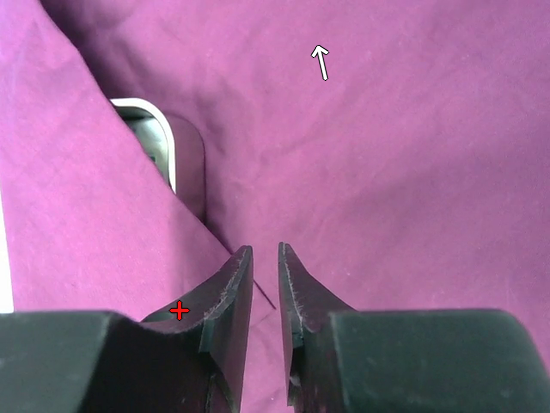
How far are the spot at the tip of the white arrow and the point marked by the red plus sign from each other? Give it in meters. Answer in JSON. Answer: {"result_m": 0.178}
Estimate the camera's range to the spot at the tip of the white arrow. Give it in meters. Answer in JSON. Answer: {"result_m": 0.202}
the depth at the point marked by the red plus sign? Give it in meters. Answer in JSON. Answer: {"result_m": 0.080}
